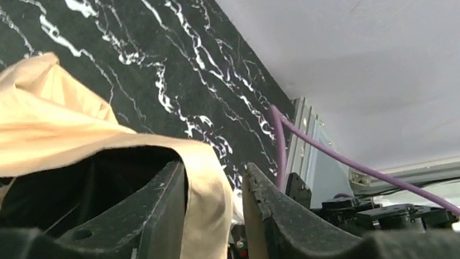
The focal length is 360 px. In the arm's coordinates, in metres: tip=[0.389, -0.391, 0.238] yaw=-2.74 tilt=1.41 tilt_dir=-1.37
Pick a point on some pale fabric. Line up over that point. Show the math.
Pale fabric: at (34, 123)
Going straight down, the gripper lands at: (33, 210)
Error right in the picture: about -0.030 m
Error up in the picture: about 0.043 m
Picture right, in the arm's axes = (cos(yaw), sin(yaw)) = (cos(-2.74), sin(-2.74)) = (-0.920, -0.391)
Picture up, in the arm's axes = (-sin(yaw), cos(yaw)) = (0.391, -0.920)
Move = error right * picture right + error up * picture up = -0.030 * (-0.920, -0.391) + 0.043 * (0.391, -0.920) = (0.044, -0.028) m
New position = tip + move = (0.389, -0.391) + (0.044, -0.028) = (0.433, -0.419) m
Length of the move = sqrt(0.044^2 + (-0.028)^2) = 0.052 m
Lined up to begin with (within 0.02 m)? 0.052 >= 0.02, so no
